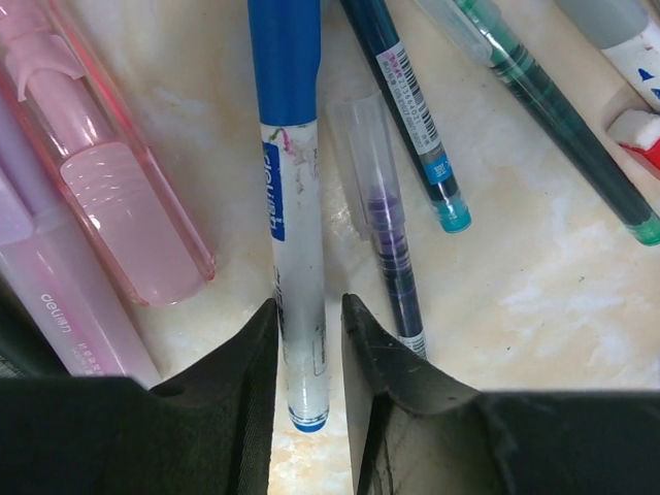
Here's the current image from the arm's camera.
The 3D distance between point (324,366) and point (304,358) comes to 11 mm.
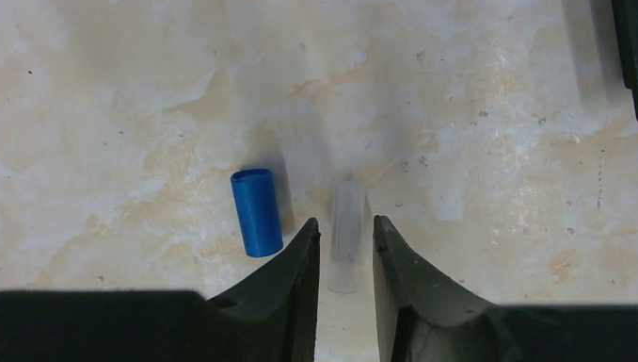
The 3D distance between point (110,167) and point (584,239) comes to 191 mm.
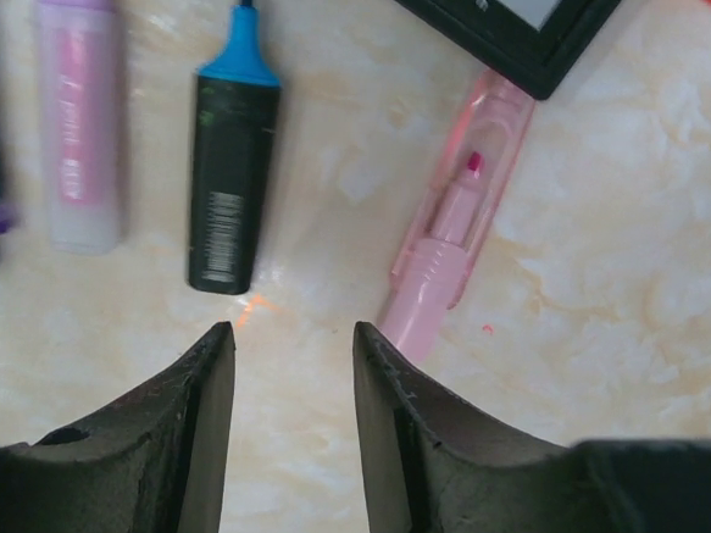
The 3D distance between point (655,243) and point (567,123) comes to 61 mm.
